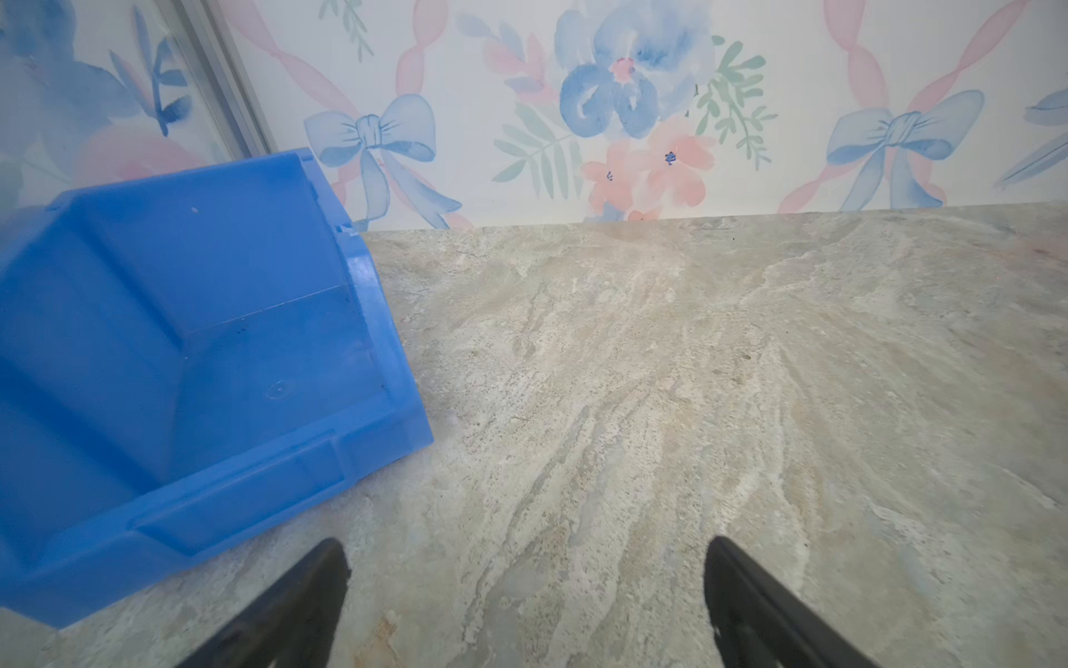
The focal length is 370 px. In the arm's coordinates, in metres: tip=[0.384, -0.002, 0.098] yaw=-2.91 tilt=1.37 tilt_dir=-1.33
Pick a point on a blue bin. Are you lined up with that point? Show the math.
Blue bin: pixel (209, 391)
Where the gripper would land if lowered straight down: (539, 666)
Error right in the picture ~ -0.228 m
Error up in the picture ~ 0.146 m
Picture right, in the arm's axes = (cos(yaw), sin(yaw)) = (cos(-2.91), sin(-2.91)) = (-0.973, -0.230)
Picture up, in the arm's axes = (-sin(yaw), cos(yaw)) = (0.230, -0.973)
Move = error right * picture right + error up * picture up = -0.228 * (-0.973, -0.230) + 0.146 * (0.230, -0.973) = (0.255, -0.090) m
New position = tip + move = (0.384, -0.002) + (0.255, -0.090) = (0.639, -0.092) m
Distance to move = sqrt(0.255**2 + (-0.090)**2) = 0.270 m
Lined up (within 0.02 m)? 0.270 >= 0.02, so no
